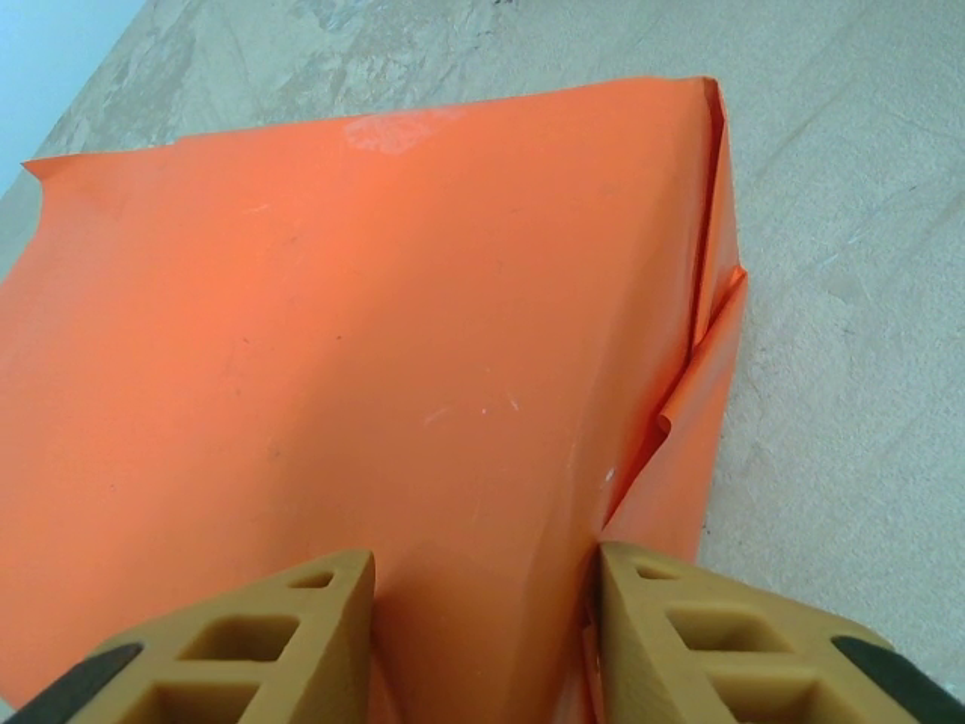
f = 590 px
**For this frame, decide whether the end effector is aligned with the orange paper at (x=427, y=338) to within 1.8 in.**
Yes.

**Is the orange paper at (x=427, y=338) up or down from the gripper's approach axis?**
The gripper should go up.

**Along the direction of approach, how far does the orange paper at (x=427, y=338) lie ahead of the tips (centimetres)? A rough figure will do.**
About 3 cm, forward only.

